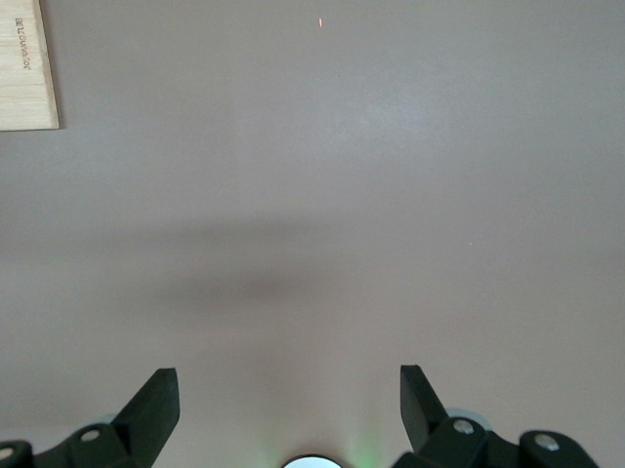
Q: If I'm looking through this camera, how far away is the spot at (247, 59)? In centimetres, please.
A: Along the camera's viewing axis, the spot at (247, 59) is 56.8 cm out.
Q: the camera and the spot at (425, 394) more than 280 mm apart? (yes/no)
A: no
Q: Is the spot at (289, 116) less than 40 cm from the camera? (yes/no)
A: no
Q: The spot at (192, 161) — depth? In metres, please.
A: From the viewpoint of this photo, the spot at (192, 161) is 0.598 m away.
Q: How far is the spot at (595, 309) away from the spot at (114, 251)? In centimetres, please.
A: A string stretched from the spot at (595, 309) to the spot at (114, 251) would measure 81.1 cm.
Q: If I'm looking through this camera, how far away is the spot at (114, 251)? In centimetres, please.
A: In camera coordinates, the spot at (114, 251) has a depth of 62.8 cm.
